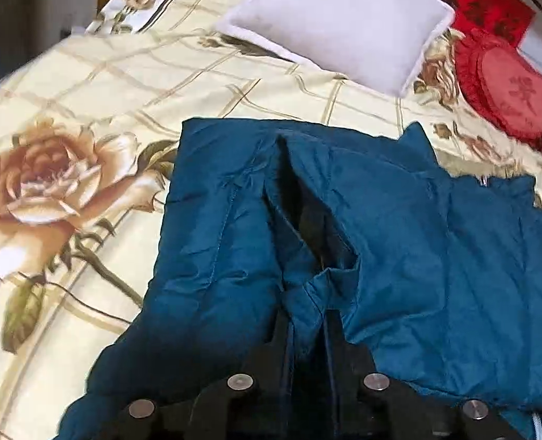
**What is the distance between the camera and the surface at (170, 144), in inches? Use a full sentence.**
The surface at (170, 144) sits 11.0 inches from the camera.

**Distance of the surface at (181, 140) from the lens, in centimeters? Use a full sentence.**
The distance between the lens and the surface at (181, 140) is 22.2 centimeters.

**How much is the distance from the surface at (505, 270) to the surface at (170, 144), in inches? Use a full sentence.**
The distance separating the surface at (505, 270) and the surface at (170, 144) is roughly 11.0 inches.

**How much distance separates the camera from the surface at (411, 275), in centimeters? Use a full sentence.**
The range from the camera to the surface at (411, 275) is 13.3 centimeters.

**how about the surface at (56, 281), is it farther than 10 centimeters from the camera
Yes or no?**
Yes.

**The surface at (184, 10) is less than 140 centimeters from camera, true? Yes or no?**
Yes.

